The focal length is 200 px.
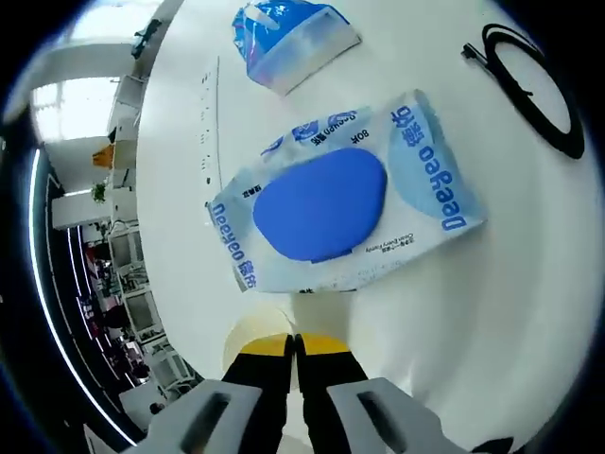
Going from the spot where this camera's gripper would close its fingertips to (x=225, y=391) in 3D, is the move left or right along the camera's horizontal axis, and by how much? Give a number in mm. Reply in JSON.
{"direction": "left", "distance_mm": 24}

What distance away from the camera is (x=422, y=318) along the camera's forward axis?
0.130 meters

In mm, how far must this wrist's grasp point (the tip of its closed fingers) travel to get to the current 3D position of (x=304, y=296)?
66

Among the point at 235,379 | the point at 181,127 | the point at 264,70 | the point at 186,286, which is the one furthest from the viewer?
the point at 186,286

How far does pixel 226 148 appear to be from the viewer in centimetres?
21.8

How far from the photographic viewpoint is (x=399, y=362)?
0.144 metres

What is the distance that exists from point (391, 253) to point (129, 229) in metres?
2.638

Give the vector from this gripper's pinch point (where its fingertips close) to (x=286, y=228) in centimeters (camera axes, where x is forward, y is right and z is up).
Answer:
(3.1, -0.7, 6.0)

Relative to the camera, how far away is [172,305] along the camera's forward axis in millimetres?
453

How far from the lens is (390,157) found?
0.392 ft

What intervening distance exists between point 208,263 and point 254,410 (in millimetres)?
268

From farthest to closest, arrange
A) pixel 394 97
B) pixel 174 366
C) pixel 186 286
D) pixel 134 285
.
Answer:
pixel 174 366 → pixel 134 285 → pixel 186 286 → pixel 394 97

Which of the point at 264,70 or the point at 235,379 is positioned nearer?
the point at 235,379

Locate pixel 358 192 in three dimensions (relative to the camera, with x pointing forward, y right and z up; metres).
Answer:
(0.130, 0.040, 0.032)

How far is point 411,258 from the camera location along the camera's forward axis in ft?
0.365

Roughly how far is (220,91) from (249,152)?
131 millimetres

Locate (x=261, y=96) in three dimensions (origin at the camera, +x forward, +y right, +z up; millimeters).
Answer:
(176, -42, 157)

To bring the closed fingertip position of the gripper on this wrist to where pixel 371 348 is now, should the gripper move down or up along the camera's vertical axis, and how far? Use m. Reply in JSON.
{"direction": "down", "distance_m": 0.050}

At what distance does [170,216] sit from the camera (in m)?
0.347

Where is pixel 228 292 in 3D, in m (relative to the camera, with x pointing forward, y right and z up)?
(0.265, -0.101, -0.074)

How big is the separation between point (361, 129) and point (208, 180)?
0.210 m

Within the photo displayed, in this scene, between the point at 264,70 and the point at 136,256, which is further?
the point at 136,256

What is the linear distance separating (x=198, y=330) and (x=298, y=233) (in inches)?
14.84

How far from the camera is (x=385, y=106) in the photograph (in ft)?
0.354

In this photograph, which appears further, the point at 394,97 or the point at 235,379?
the point at 394,97

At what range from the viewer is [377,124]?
0.381 ft

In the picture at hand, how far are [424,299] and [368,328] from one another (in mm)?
57
